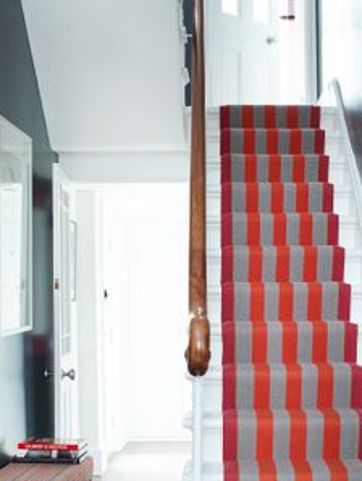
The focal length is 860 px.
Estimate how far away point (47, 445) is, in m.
3.848
